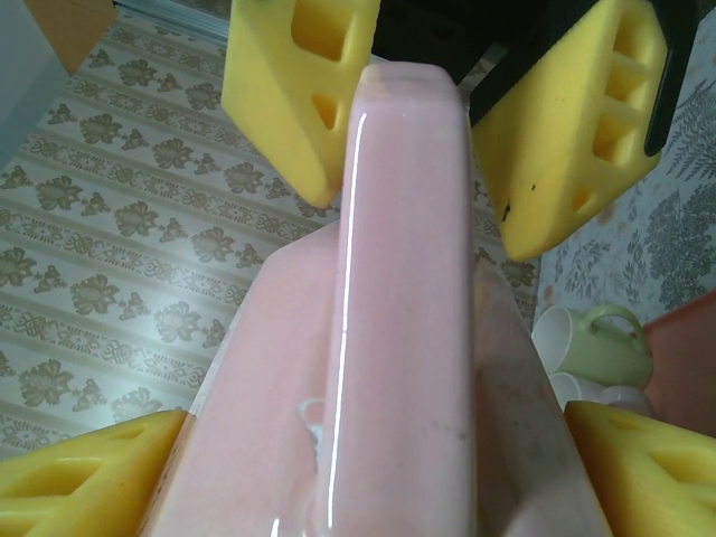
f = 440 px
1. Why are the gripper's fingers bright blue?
The gripper's fingers are actually yellow, not blue.
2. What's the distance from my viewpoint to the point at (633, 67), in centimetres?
9.5 cm from the camera.
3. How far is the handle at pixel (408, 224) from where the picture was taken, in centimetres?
I'd say 6.0 cm.
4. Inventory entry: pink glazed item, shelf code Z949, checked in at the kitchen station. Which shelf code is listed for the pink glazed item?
The listed shelf code is Z949.
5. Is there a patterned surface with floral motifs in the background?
Yes, the surface in the background has rows of floral motifs.
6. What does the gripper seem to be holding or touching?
It seems to be at a glossy pink object with a long raised bar, which sits between its fingers.
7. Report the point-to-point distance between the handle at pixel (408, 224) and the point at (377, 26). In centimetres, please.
It's about 10.2 cm.
